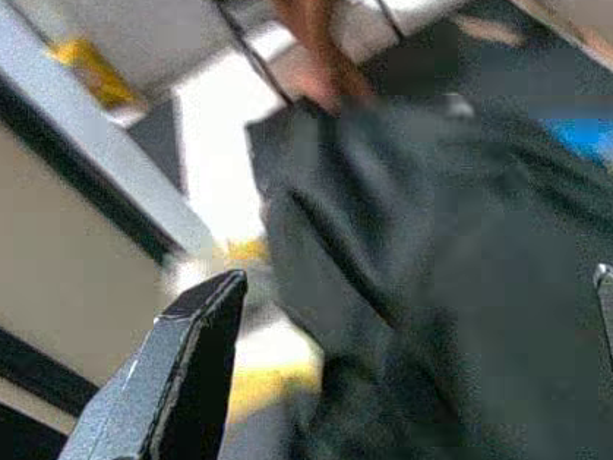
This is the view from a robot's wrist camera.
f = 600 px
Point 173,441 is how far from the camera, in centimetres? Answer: ~7.7 centimetres
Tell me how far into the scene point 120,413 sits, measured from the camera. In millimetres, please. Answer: ~75 millimetres
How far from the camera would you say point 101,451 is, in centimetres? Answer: ~7.0 centimetres
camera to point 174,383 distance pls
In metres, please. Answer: ~0.079 metres
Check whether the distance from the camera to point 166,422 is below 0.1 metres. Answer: Yes
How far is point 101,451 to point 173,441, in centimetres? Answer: ~0.9 centimetres
